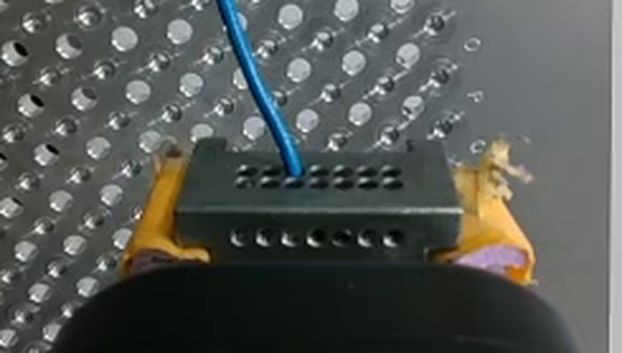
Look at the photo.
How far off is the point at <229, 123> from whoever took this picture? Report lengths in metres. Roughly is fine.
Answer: 0.28 metres or so.
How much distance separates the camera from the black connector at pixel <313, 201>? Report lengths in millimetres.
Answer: I'd estimate 118 millimetres.
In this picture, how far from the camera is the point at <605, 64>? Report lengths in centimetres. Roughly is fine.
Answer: 27 centimetres, roughly.
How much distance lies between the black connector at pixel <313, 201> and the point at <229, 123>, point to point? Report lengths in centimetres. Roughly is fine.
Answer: ~17 centimetres
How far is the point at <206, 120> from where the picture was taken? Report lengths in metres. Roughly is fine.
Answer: The camera is 0.28 metres from the point at <206, 120>.
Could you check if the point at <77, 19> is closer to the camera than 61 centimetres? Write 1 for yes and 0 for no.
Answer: 1
